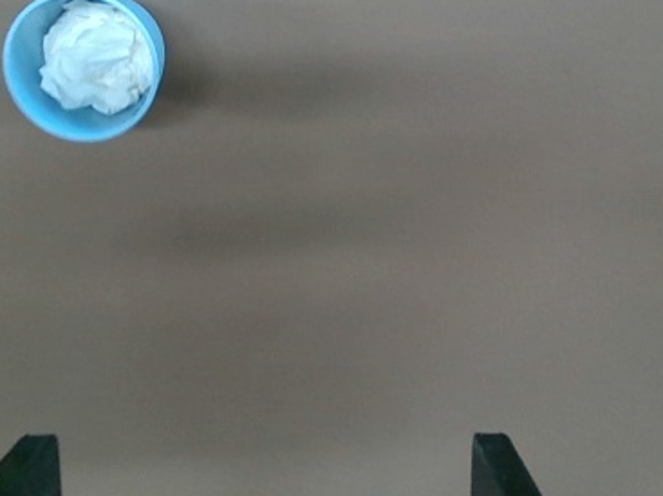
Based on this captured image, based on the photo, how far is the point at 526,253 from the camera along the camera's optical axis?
0.54 metres

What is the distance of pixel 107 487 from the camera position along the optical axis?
0.58 m

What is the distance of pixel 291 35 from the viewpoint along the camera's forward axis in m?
0.46

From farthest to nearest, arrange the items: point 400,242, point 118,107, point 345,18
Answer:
point 400,242 > point 345,18 > point 118,107

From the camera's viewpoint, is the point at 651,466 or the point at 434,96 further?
the point at 651,466

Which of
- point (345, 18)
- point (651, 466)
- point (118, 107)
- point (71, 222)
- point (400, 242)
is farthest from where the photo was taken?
point (651, 466)

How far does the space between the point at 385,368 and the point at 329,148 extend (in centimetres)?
18.7

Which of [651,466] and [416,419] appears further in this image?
[651,466]

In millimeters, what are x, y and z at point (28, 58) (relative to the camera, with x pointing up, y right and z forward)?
(105, -168, 373)

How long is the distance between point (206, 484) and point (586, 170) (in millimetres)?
392

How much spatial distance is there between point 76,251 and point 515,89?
13.11 inches

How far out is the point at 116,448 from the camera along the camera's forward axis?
1.871 ft

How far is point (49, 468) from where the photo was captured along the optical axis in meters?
0.15

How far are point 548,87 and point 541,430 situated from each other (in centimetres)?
29.1

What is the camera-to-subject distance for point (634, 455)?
62.8 centimetres

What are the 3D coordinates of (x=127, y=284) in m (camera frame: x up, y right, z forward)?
(-0.026, -0.150, 0.515)

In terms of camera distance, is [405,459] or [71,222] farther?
[405,459]

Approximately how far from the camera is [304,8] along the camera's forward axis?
449mm

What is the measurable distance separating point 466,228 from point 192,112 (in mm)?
217

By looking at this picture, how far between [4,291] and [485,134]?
366mm

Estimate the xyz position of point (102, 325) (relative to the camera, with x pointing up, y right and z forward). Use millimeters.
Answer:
(-57, -172, 526)

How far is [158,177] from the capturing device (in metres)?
0.48

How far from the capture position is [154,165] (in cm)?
48.1
